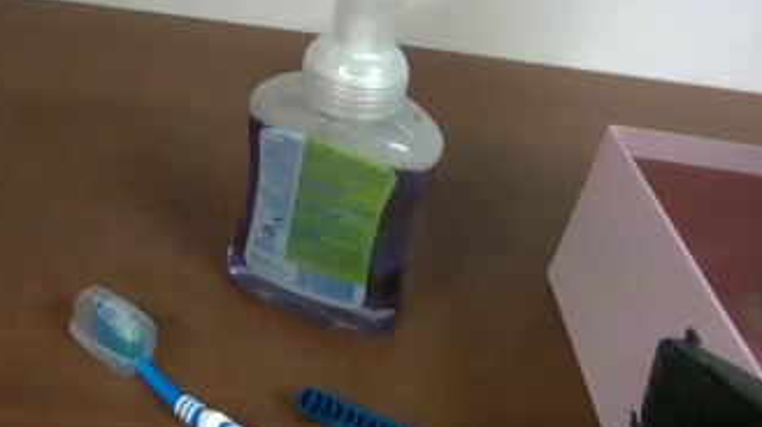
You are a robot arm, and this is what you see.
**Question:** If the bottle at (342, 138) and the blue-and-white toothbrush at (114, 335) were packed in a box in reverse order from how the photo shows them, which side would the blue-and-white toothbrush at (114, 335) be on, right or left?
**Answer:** Right

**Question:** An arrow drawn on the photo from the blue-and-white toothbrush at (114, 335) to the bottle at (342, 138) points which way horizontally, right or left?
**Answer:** Right

